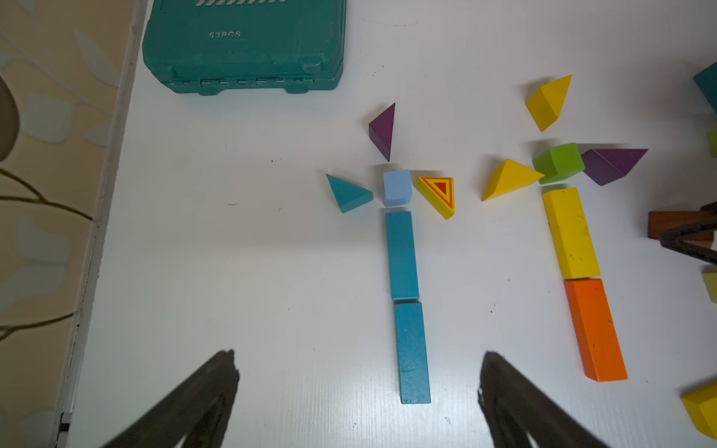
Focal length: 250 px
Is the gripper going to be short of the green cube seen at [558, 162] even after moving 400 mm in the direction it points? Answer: no
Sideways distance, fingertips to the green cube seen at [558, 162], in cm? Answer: Just about 21.4 cm to the right.
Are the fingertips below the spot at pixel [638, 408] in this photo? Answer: No.
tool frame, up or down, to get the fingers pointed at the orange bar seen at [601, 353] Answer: It's down in the gripper's frame.
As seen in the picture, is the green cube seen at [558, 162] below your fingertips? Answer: No.
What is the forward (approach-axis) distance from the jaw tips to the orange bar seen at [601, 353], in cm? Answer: 10.1 cm or so.
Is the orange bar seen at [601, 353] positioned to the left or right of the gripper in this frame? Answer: Right!
